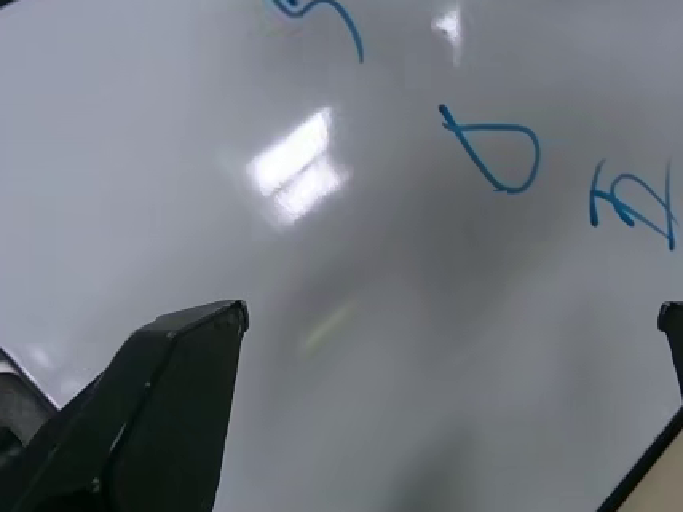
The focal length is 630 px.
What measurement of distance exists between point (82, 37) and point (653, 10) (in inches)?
6.68

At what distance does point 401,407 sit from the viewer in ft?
0.517

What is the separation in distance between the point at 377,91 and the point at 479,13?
0.042 m

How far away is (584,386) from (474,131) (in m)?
0.078

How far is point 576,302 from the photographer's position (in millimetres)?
173

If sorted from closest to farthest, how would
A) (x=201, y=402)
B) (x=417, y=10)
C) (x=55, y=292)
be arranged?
(x=201, y=402)
(x=55, y=292)
(x=417, y=10)

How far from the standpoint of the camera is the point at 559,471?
16.3 cm

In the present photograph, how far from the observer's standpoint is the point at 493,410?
162 millimetres

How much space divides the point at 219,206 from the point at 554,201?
0.305 ft

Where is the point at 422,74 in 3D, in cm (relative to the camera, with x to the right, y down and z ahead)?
(2.3, -5.1, 17.5)

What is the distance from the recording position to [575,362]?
0.555 feet

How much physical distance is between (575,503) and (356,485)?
6.1 cm

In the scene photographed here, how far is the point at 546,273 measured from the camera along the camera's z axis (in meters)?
0.173

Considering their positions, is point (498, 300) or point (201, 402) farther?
point (498, 300)

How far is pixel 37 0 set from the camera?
159 millimetres

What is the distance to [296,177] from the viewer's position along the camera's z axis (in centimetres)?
16.3

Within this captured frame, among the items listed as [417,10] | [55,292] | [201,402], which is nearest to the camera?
[201,402]

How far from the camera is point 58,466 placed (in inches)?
2.44

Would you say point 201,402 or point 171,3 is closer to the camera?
point 201,402

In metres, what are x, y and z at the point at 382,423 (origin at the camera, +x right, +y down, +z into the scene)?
(0.010, 0.042, 0.156)

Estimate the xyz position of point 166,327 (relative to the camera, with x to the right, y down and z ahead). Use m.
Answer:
(-0.022, 0.009, 0.084)

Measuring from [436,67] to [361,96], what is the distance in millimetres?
24

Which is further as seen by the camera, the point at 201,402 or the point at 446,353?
the point at 446,353
